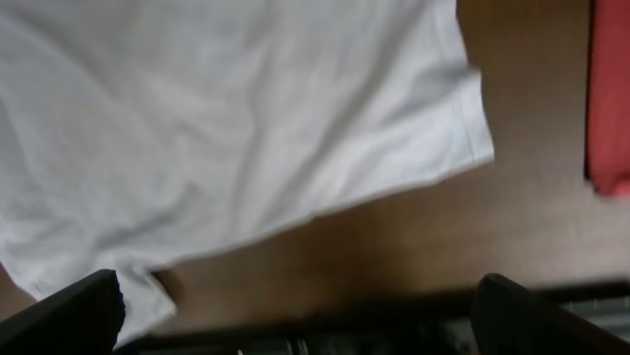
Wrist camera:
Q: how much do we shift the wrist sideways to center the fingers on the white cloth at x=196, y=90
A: 4.3 inches to the left or so.
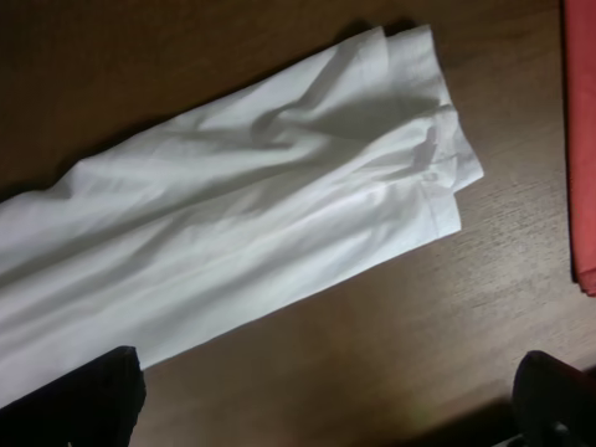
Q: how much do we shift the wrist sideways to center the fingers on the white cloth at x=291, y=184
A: 1.1 inches to the left or so.
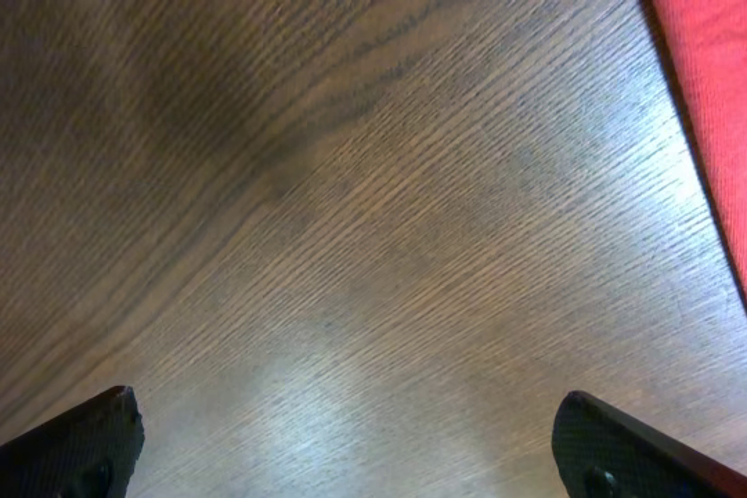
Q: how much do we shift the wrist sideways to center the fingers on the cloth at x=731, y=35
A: 4.2 inches to the right or so.
